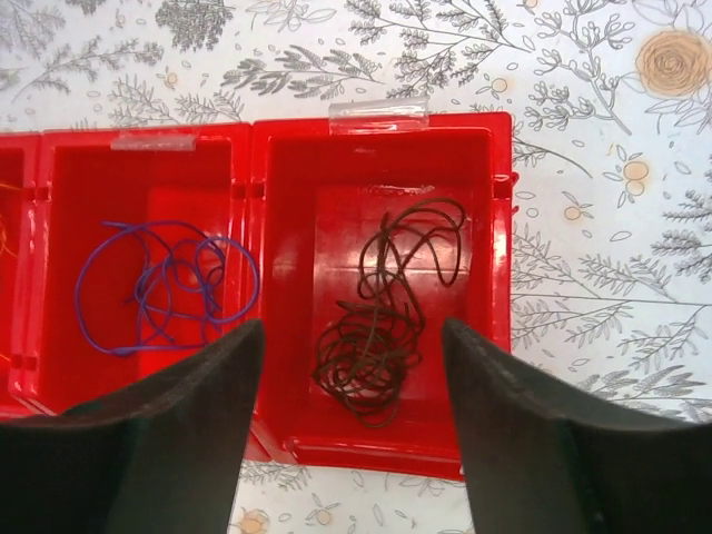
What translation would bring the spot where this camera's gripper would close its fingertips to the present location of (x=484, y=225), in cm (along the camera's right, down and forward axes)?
(5.9, -4.0, 4.8)

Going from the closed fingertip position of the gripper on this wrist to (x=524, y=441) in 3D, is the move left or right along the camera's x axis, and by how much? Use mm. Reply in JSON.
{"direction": "right", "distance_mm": 31}

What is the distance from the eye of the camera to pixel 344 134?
0.200 m

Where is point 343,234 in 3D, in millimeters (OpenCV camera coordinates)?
(-8, -24, 276)

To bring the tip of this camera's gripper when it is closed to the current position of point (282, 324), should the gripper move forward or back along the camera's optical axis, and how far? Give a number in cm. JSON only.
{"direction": "forward", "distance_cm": 7.6}

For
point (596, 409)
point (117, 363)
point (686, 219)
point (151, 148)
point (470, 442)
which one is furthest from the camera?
point (117, 363)

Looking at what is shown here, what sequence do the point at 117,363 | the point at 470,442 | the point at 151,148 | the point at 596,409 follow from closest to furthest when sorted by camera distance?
the point at 596,409 < the point at 470,442 < the point at 151,148 < the point at 117,363

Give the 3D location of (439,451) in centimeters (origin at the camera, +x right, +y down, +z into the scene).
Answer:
(4.2, 9.0, 21.8)

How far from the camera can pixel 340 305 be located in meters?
0.272

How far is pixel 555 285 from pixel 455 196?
0.078 metres

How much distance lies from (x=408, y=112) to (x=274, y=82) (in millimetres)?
138

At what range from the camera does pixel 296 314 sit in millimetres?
247

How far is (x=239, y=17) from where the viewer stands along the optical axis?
0.300m

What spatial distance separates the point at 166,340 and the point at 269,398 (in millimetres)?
121

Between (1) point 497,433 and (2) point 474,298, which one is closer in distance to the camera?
(1) point 497,433

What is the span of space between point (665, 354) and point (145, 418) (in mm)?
271

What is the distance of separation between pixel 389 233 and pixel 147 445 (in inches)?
8.55

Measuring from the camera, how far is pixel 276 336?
0.712ft

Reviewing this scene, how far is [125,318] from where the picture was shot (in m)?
0.282

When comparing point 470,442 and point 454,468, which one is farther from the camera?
point 454,468

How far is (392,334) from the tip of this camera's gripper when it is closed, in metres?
0.121

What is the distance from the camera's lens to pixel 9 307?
31.6 centimetres

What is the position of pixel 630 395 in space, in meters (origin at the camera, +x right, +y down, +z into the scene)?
(0.154, 0.070, 0.244)

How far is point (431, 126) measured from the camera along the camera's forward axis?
193 mm

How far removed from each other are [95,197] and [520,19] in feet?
0.909

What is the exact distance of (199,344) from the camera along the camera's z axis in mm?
289

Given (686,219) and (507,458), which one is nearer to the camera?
(507,458)
